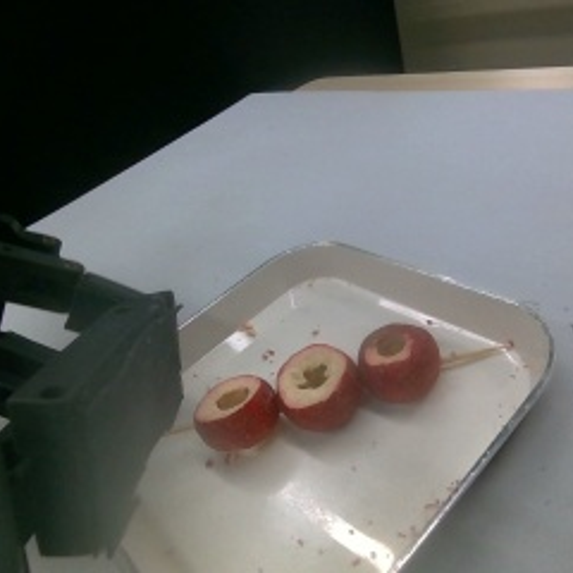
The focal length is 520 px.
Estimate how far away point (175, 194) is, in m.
0.434
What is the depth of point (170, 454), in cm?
20.4
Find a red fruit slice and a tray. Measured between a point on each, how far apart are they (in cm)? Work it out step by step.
Red fruit slice: at (318, 387), depth ≈ 18.3 cm
Tray: at (330, 504), depth ≈ 16.8 cm
Difference in the image plane ≈ 3.5 cm
Depth difference = 18.3 - 16.8 = 1.5 cm
Distance = sqrt(difference in the image plane^2 + depth difference^2) = sqrt(3.5^2 + 1.5^2) = 3.8 cm
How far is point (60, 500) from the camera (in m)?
0.064
